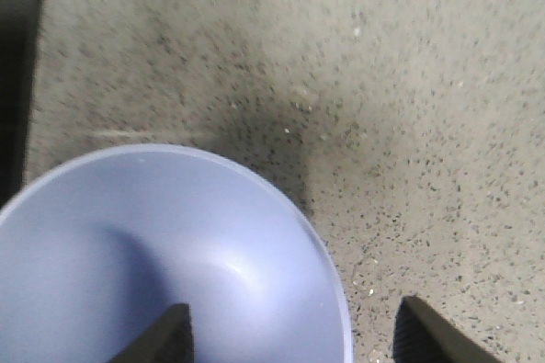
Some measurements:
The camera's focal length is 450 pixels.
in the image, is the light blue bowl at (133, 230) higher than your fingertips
yes
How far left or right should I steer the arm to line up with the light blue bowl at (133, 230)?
left 7.7 cm
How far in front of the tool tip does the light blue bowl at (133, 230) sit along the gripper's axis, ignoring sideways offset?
10.1 cm
